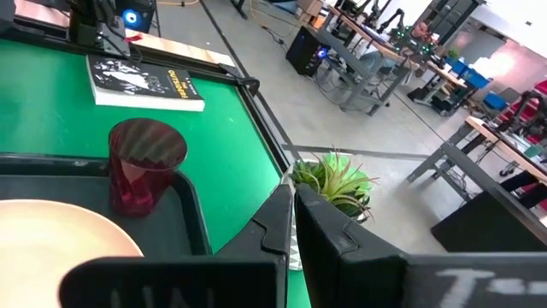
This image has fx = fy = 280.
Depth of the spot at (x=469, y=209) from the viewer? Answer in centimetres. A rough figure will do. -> 207
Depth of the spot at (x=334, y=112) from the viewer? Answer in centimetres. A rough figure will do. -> 328
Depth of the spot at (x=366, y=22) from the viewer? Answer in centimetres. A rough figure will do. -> 357
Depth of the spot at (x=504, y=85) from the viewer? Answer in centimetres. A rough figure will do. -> 454
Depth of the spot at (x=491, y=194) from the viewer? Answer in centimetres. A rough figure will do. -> 197
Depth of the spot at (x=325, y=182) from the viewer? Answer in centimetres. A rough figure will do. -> 37
